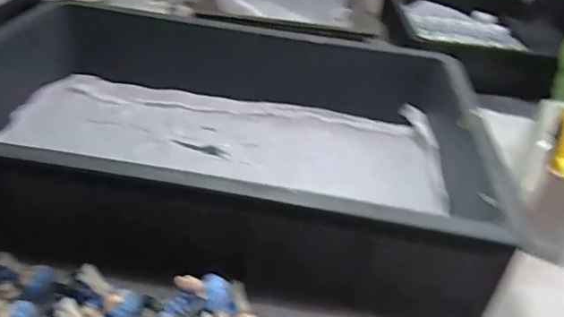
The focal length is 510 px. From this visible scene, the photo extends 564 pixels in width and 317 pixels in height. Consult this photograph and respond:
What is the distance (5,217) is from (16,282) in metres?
0.078

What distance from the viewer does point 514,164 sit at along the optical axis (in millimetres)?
685

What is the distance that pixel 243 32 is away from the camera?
73.5cm

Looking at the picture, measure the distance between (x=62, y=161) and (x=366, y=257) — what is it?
0.265m

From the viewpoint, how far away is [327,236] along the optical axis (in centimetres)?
42.1

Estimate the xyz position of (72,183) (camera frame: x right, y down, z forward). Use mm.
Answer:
(-177, 21, 423)

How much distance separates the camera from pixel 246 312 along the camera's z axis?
40.1cm

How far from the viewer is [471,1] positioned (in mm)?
1269

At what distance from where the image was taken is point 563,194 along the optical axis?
536mm

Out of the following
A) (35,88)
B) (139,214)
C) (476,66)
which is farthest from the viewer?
(476,66)

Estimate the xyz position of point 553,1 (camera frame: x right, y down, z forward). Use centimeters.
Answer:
(59.8, -34.4, 114.1)

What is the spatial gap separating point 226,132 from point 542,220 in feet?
1.350

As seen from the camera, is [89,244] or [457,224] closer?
[457,224]

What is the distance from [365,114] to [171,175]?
47.1 cm

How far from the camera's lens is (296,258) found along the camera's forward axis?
0.449 metres

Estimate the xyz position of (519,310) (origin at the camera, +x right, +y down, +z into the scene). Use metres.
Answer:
(0.234, 0.150, 0.495)

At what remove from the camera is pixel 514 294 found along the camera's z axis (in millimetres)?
510

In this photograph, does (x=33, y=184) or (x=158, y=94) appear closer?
(x=33, y=184)

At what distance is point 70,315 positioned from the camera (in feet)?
1.220

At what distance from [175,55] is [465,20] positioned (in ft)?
2.357

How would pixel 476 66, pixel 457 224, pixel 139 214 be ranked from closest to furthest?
pixel 457 224 → pixel 139 214 → pixel 476 66

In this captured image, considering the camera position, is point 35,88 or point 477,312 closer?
point 477,312

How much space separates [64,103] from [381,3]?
74.7 cm
